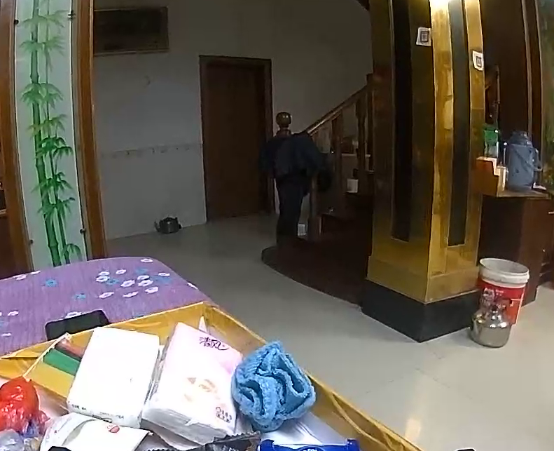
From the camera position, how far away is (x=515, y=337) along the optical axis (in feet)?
6.81

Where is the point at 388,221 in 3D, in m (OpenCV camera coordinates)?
(0.579, -0.036, 2.213)

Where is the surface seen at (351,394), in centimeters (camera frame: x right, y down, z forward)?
(30.4, 65.8, 159.6)

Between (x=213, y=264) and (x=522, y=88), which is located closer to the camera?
(x=522, y=88)

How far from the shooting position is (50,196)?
1306mm

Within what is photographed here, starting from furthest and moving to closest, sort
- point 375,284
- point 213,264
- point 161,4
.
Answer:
point 161,4 → point 213,264 → point 375,284

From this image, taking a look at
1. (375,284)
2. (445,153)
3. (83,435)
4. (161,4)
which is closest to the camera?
(83,435)

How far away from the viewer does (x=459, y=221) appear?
6.799 feet

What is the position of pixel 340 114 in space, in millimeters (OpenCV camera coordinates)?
(526, -949, 3548)

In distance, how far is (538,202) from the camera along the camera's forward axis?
7.911ft

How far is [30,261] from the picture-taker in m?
1.21

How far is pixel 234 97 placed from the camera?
5144 millimetres

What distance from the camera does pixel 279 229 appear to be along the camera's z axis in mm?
3611

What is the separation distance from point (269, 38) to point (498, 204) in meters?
3.87

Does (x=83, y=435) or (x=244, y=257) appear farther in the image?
(x=244, y=257)

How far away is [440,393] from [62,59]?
6.189 ft

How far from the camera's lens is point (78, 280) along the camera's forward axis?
0.65m

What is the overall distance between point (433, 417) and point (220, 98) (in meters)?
4.46

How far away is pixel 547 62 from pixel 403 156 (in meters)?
1.81

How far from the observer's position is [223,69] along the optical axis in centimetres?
501.1

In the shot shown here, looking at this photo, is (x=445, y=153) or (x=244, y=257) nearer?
(x=445, y=153)

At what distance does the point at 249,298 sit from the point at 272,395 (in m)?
2.46

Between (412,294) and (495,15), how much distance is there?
2.18m
